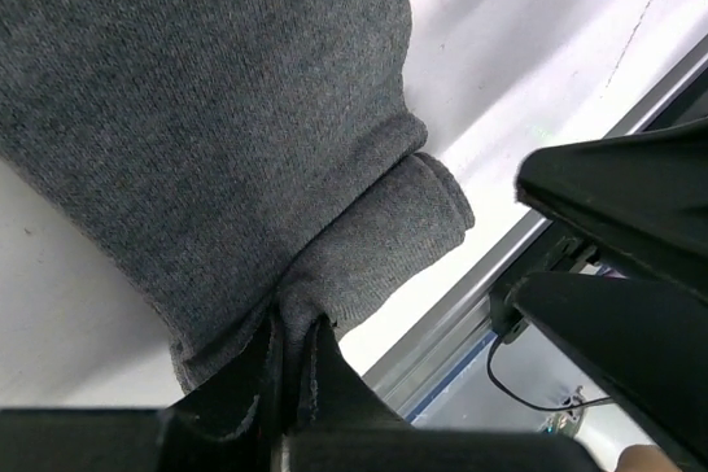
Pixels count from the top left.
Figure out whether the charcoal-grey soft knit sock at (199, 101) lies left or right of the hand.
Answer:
Aligning the TCP with the charcoal-grey soft knit sock at (199, 101) requires a shift to the left.
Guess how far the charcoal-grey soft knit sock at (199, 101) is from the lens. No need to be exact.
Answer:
The charcoal-grey soft knit sock at (199, 101) lies at roughly 8 centimeters from the camera.
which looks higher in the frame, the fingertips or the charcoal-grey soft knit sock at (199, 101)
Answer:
In the frame, the charcoal-grey soft knit sock at (199, 101) appears higher than the fingertips.
